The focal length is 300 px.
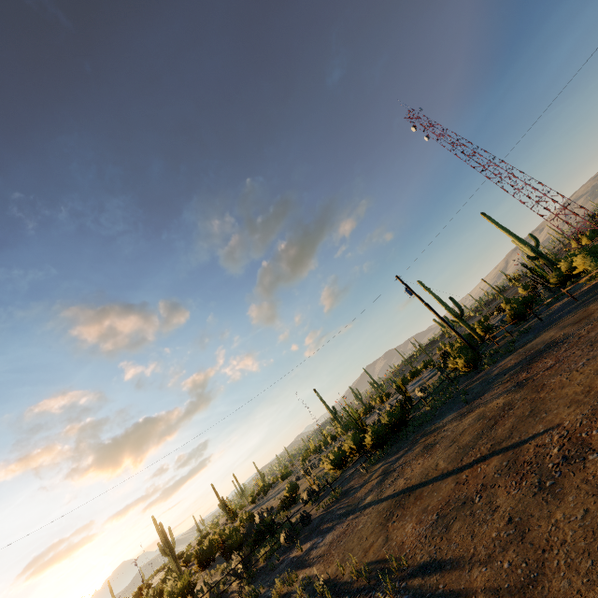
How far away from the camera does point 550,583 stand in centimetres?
360

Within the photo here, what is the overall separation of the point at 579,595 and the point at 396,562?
11.9ft

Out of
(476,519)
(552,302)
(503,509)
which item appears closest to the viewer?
(503,509)

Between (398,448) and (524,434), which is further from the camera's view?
(398,448)

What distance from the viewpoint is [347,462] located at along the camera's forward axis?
21.8m

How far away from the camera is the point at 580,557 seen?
3.58 m

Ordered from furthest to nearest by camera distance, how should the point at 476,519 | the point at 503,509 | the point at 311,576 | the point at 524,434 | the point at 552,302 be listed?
the point at 552,302 > the point at 311,576 > the point at 524,434 > the point at 476,519 > the point at 503,509

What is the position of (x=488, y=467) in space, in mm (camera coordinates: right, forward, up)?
(4529, 7156, -4037)

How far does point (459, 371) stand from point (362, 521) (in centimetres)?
1622

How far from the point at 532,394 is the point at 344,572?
7440mm

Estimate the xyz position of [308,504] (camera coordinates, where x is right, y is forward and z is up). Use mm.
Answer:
(629, 19156, -13140)

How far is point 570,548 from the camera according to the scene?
376cm

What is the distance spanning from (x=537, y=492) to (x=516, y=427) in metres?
3.33

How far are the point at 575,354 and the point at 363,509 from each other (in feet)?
29.5

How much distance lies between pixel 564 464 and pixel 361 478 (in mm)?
12794

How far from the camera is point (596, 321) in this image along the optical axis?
11.0 metres

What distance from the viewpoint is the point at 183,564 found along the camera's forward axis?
4575 centimetres

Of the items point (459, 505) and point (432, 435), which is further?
point (432, 435)

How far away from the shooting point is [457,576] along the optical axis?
4.83 metres

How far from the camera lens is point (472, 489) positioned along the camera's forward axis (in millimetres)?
6852

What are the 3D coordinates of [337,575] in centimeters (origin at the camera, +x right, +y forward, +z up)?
(104, 802, -741)

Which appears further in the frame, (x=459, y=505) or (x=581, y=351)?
(x=581, y=351)

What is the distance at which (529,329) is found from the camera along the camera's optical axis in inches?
755
